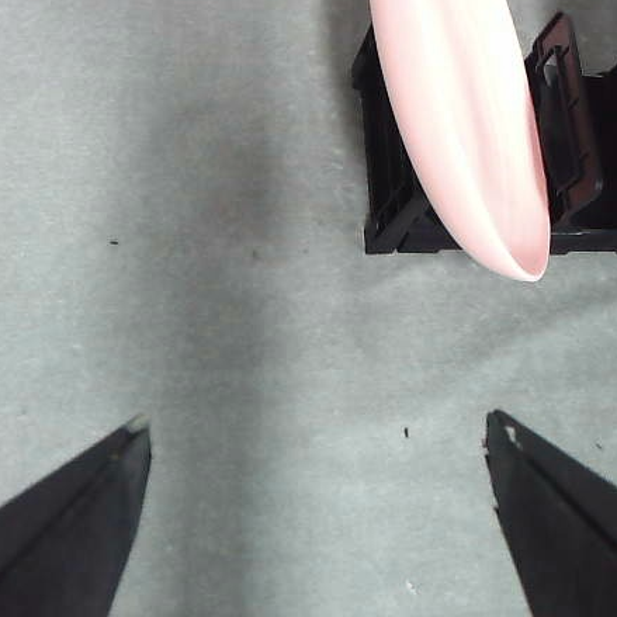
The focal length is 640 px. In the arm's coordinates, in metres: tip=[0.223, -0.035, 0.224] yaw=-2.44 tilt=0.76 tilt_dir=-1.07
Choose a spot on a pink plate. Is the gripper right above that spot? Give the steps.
Pink plate: at (470, 34)
Where the gripper would land: (244, 496)
Gap right in the image ≈ 0.090 m
Gap up in the image ≈ 0.200 m
Image right, in the arm's axes = (cos(yaw), sin(yaw)) = (cos(-2.44), sin(-2.44)) = (-0.764, -0.645)
Image up, in the arm's axes = (-sin(yaw), cos(yaw)) = (0.645, -0.764)
Move = gap right × image right + gap up × image up = 0.090 × (-0.764, -0.645) + 0.200 × (0.645, -0.764) = (0.060, -0.211) m
Target = tip + move = (0.223, -0.035) + (0.060, -0.211) = (0.283, -0.246) m
Distance to move = √(0.060² + (-0.211)²) = 0.219 m
Lined up (within 0.02 m)? 0.219 ≥ 0.02, so no
